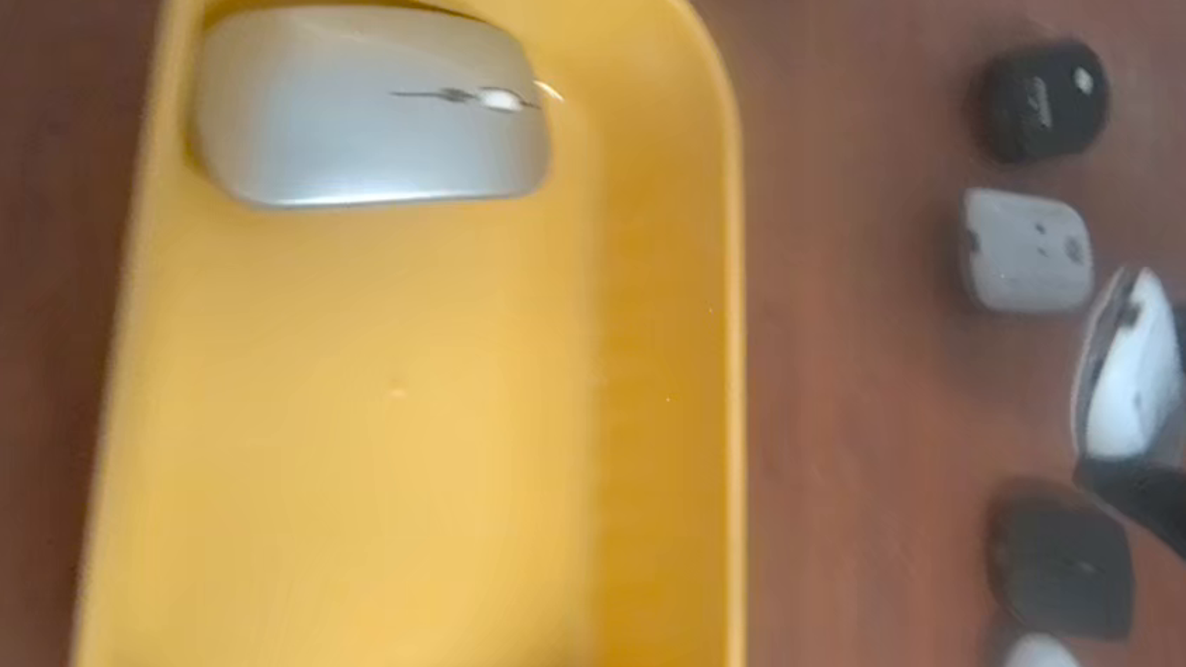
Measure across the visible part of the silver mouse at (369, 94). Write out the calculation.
Actual size ≈ 5.6 cm
Edges: (366, 4), (374, 206)
Size in the image = √((374 - 366)² + (206 - 4)²) = 202 px
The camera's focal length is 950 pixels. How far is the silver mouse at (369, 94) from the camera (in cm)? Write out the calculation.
Depth = focal length · actual size / size in the image = 950 · 5.6 / 202 = 26.3 cm
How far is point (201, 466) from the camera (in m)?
0.25
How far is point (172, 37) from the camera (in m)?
0.20
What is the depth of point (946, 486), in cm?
43.5
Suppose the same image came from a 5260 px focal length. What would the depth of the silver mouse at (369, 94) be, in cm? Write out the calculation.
Depth = focal length · actual size / size in the image = 5260 · 5.6 / 202 = 145.8 cm
